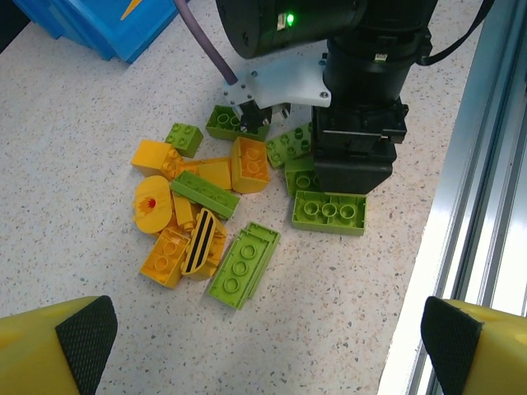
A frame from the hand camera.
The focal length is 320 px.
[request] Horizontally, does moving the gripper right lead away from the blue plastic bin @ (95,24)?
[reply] Yes.
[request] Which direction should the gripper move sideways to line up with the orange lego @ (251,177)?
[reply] Left.
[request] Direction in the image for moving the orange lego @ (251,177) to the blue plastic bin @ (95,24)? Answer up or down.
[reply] Up.
